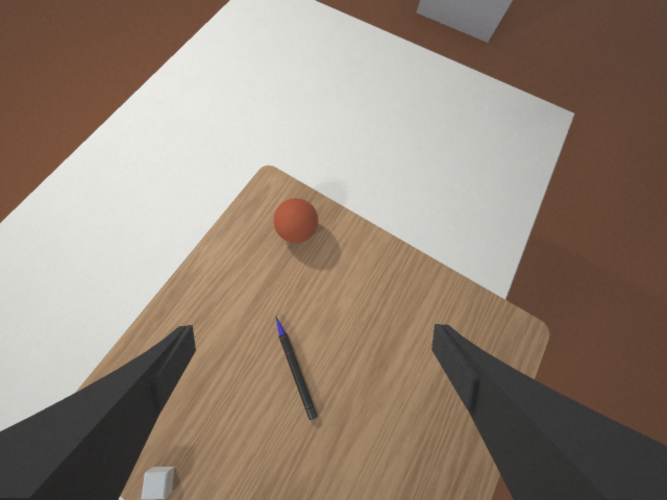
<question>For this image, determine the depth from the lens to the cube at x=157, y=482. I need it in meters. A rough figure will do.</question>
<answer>That's 0.30 m.</answer>
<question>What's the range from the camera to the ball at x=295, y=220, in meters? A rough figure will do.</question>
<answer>Close to 0.38 m.</answer>
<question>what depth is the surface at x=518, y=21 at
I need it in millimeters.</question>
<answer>Depth: 1690 mm.</answer>
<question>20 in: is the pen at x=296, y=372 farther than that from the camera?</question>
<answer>no</answer>
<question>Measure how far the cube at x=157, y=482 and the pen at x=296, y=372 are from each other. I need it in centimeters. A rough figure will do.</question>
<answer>Estimated: 17 cm.</answer>
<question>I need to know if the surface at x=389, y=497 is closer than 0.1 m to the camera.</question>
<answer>no</answer>
